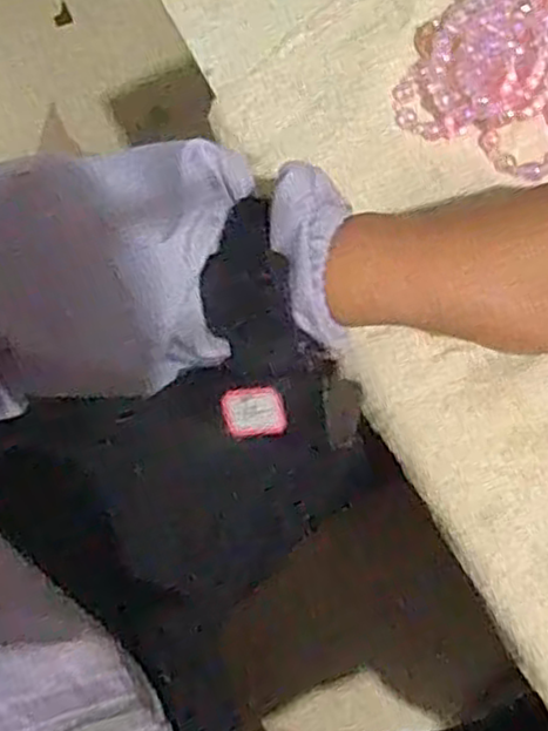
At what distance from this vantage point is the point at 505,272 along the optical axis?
0.287m

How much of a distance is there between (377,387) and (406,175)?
10.9 centimetres

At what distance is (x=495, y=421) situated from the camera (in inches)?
14.38

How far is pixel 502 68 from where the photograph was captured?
0.370 metres

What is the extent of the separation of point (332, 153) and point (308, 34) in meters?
0.068

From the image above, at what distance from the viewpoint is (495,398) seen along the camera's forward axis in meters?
0.366

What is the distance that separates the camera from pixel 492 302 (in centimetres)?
29.4

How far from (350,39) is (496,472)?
232mm

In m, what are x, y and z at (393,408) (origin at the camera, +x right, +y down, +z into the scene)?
(0.058, 0.019, 0.377)

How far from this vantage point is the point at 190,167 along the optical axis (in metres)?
0.312

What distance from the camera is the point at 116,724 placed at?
0.227 m

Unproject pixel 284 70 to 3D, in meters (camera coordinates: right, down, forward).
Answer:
(0.007, -0.154, 0.412)

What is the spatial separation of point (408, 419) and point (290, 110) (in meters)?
0.168

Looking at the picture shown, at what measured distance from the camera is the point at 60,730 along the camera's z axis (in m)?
0.213

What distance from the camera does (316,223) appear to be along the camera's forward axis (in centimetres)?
30.1

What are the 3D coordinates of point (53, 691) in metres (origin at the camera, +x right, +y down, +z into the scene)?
(-0.052, 0.080, 0.219)
